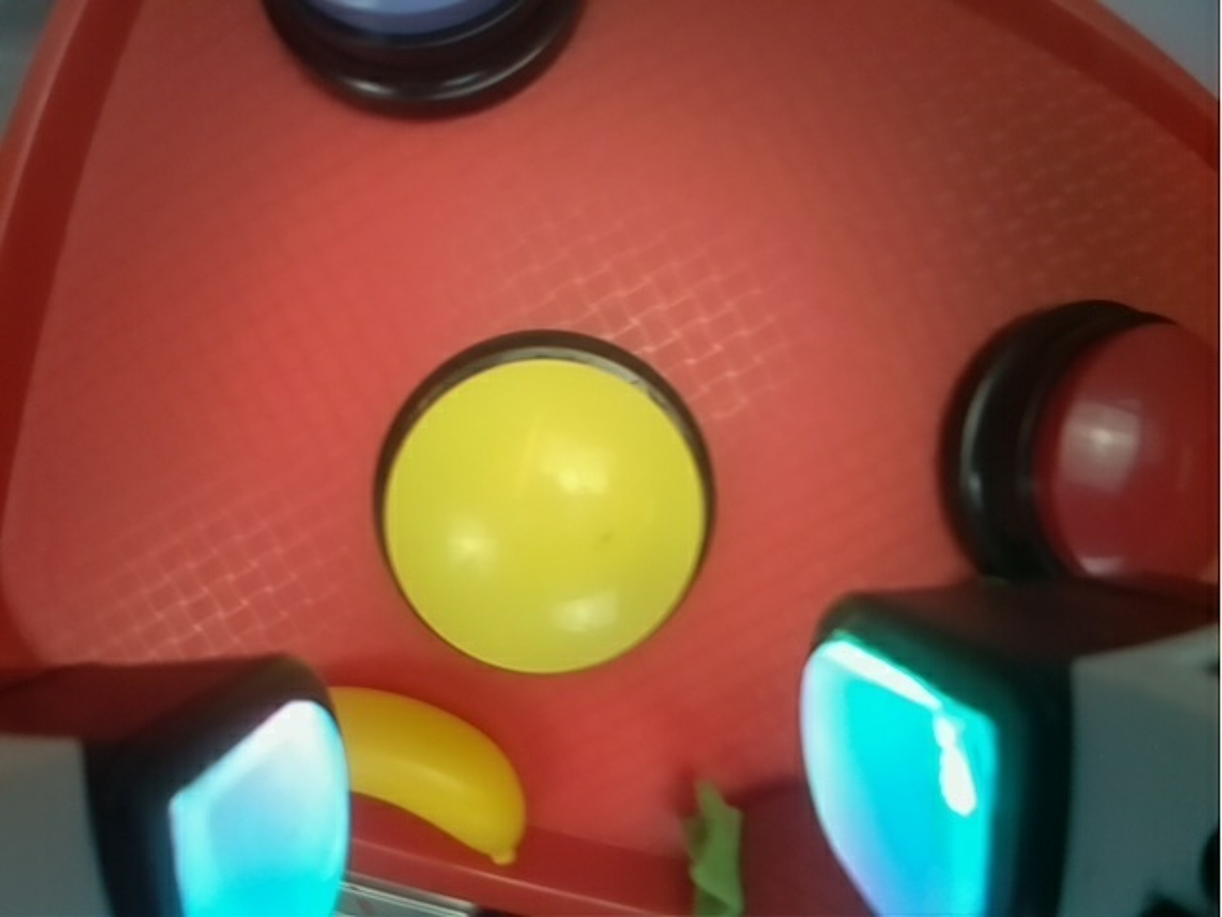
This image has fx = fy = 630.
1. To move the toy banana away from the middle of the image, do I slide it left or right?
left
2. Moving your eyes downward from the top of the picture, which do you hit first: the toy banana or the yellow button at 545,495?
the yellow button
